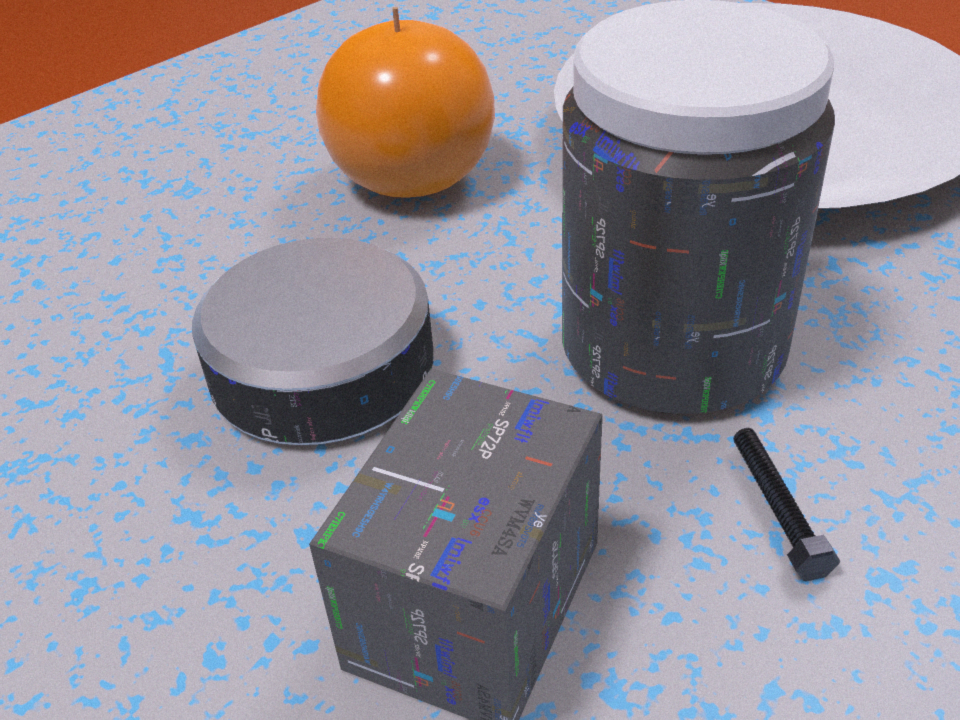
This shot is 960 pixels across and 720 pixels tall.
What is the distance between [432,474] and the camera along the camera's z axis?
0.271 meters

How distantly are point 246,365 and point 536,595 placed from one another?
13.5 cm

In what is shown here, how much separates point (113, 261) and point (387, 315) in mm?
162

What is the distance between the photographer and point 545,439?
0.279 m

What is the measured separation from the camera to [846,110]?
514 millimetres

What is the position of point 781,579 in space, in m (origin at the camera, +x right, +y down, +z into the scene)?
(0.091, 0.066, 0.311)

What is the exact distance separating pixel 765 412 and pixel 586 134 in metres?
0.122

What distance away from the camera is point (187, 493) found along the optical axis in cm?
34.9

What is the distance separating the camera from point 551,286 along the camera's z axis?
425mm

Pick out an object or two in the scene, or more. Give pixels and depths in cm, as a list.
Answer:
- bolt (787, 512): 31.9 cm
- jar (690, 199): 30.1 cm

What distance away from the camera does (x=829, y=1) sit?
2.188 m

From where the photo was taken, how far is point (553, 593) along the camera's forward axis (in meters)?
0.282

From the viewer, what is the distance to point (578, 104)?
317 mm

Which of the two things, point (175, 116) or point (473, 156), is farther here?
point (175, 116)

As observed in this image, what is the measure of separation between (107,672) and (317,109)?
0.847ft

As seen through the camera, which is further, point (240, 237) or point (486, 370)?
point (240, 237)

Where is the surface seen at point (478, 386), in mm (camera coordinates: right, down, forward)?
(0, 8, 296)

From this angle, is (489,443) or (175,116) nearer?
(489,443)
